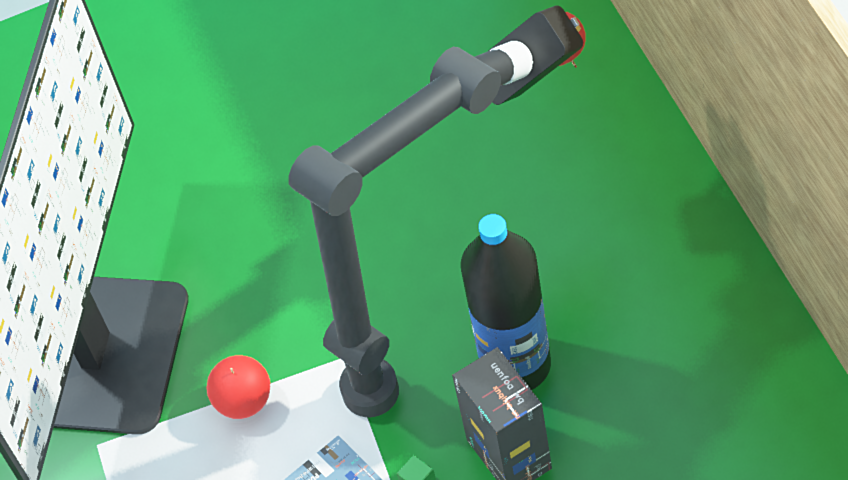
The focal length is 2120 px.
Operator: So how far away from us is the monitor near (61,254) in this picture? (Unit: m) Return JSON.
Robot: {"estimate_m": 2.48}
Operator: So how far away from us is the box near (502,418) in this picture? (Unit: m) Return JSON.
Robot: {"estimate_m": 2.39}
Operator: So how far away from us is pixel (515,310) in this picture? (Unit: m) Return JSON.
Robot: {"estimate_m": 2.43}
